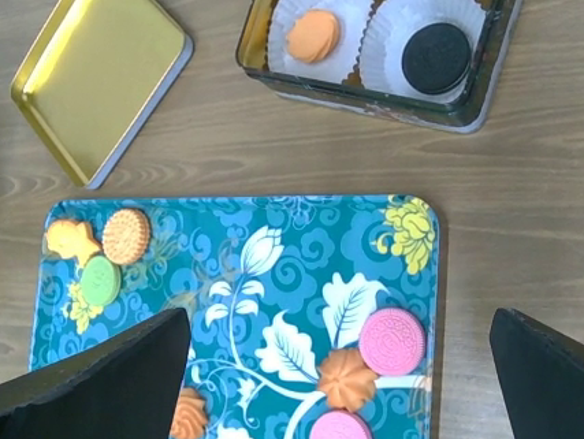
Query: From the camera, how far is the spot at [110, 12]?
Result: Approximately 54.2 cm
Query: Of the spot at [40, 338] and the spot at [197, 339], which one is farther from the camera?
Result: The spot at [40, 338]
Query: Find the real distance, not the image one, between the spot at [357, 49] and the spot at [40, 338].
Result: Approximately 38.5 cm
